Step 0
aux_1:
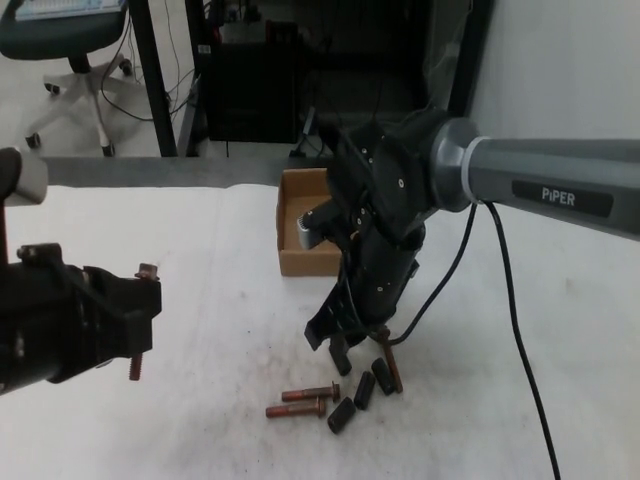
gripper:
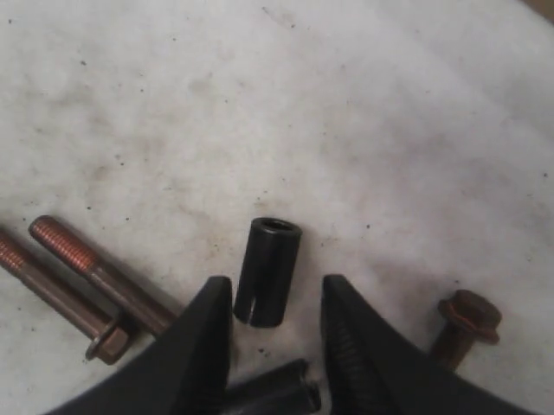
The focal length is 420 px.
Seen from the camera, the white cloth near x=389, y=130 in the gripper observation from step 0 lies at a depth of fifteen centimetres.
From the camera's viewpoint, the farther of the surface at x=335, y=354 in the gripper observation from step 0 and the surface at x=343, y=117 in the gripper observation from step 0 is the surface at x=343, y=117 in the gripper observation from step 0.
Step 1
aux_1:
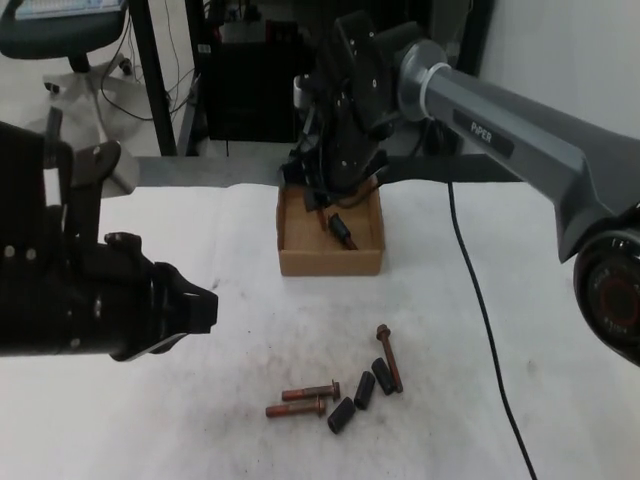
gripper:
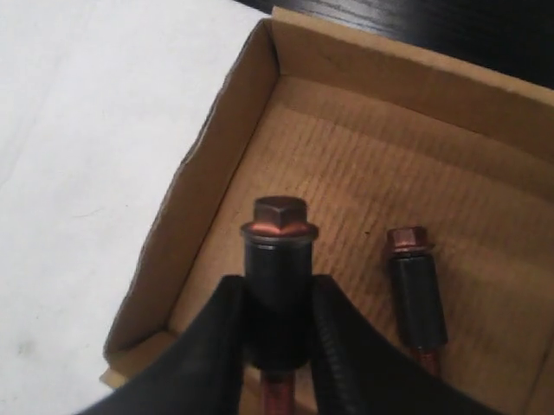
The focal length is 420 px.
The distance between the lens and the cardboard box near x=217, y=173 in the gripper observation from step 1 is nineteen centimetres.
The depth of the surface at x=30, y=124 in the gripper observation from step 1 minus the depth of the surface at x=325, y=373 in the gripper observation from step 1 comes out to fourteen centimetres.
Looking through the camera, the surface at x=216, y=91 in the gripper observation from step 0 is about fifteen centimetres away.
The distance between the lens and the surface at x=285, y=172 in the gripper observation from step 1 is twenty centimetres.
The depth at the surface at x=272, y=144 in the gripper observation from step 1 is twenty centimetres.
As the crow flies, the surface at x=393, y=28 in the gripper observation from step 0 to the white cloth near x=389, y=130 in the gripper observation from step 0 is three centimetres.
